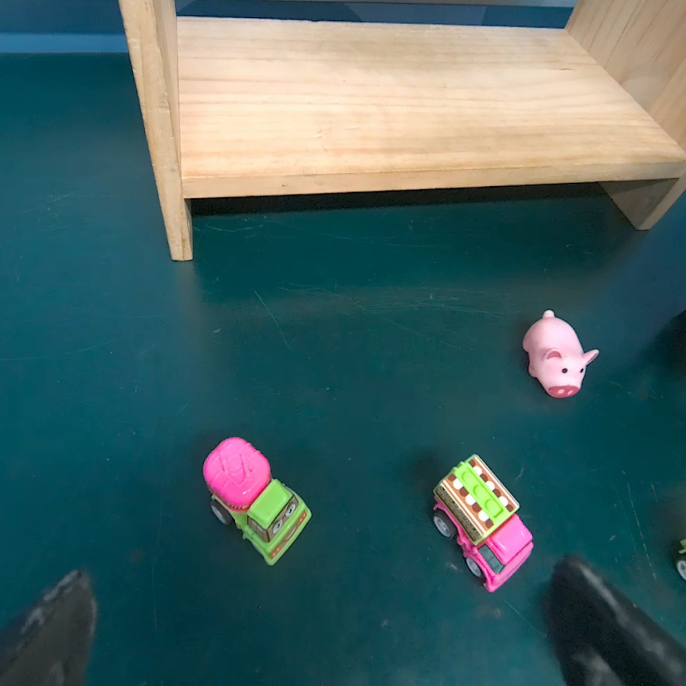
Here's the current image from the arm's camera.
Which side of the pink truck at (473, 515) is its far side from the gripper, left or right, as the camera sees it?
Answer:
Right.
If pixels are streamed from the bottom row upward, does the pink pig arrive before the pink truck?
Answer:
No.
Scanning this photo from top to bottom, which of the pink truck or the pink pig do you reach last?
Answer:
The pink truck.
